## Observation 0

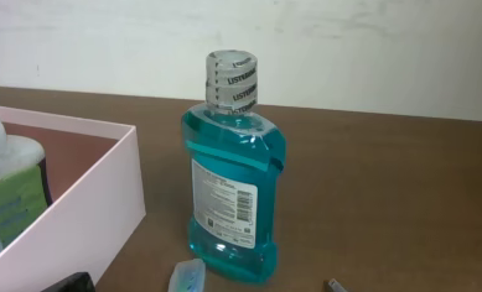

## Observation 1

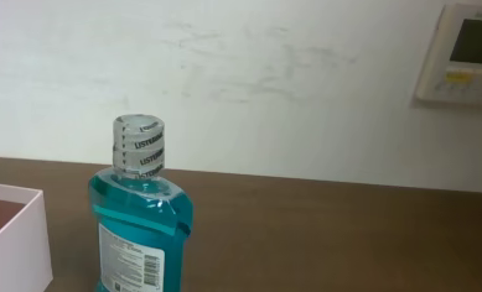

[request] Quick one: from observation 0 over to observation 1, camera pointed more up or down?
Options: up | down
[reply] up
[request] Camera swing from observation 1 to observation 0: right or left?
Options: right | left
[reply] left
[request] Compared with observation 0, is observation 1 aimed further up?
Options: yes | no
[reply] yes
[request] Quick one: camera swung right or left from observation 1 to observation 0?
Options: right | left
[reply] left
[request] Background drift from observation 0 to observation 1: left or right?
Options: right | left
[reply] left
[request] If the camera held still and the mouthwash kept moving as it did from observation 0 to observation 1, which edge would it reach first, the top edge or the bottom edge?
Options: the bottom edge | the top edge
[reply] the bottom edge
